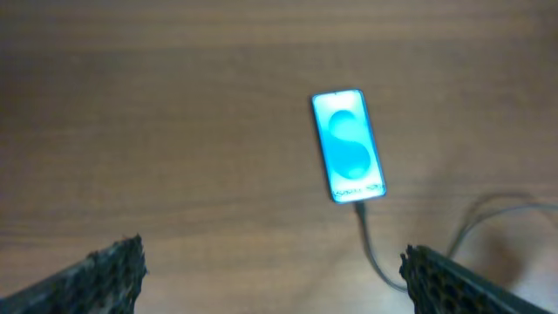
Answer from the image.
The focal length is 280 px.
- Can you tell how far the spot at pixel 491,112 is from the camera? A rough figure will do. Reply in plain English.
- The spot at pixel 491,112 sits 44 centimetres from the camera.
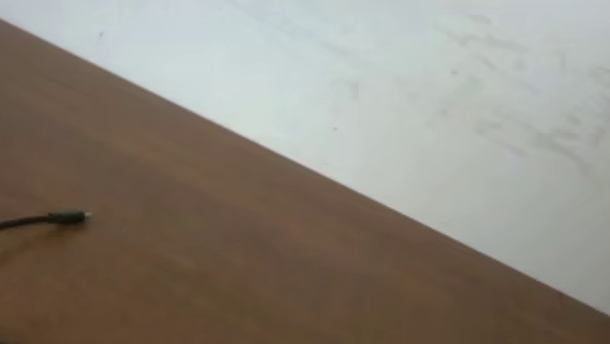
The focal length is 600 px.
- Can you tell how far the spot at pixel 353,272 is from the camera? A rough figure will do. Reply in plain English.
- The spot at pixel 353,272 sits 50 centimetres from the camera.
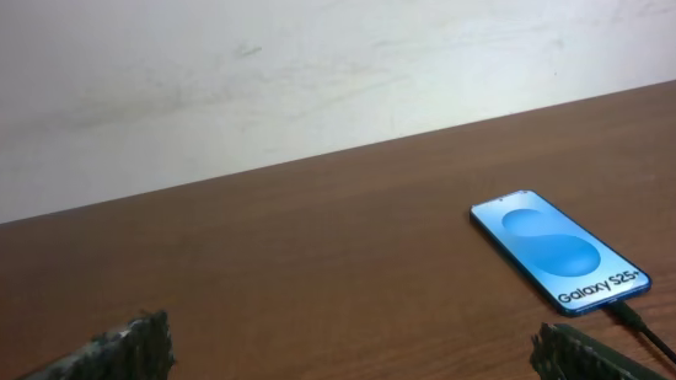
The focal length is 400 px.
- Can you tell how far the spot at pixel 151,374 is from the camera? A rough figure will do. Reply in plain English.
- The spot at pixel 151,374 sits 9 centimetres from the camera.
